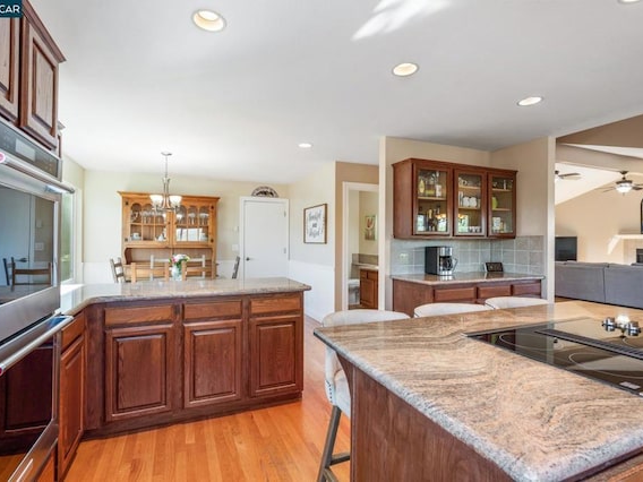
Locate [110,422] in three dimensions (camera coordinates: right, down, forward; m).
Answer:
(-1.30, 1.12, 2.05)

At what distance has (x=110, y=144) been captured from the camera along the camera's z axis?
386 cm

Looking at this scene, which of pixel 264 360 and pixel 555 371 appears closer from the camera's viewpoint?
pixel 555 371

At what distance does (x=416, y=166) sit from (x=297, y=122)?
1.28 metres

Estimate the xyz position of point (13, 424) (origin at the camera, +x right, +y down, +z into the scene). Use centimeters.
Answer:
(-101, 60, 108)

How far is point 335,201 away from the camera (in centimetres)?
467

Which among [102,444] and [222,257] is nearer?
[102,444]

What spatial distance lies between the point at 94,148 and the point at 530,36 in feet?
14.7

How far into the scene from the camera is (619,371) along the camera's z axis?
0.97m

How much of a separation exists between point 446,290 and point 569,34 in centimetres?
209

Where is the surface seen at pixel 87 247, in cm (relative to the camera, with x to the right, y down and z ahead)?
(-371, 10, 526)

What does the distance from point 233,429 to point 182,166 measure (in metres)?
4.04

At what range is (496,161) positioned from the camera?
167 inches

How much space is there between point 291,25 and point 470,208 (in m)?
2.90

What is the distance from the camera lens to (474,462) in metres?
0.75

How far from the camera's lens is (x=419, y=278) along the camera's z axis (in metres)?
3.41

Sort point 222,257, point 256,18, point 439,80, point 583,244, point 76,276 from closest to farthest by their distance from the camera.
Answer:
point 256,18 → point 439,80 → point 76,276 → point 222,257 → point 583,244

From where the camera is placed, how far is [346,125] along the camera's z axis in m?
3.25

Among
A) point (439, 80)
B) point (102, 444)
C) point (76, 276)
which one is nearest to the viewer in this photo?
point (102, 444)

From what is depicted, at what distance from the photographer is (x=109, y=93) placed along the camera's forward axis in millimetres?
2514

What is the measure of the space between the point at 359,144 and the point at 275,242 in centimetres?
303

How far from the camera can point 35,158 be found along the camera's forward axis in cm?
122
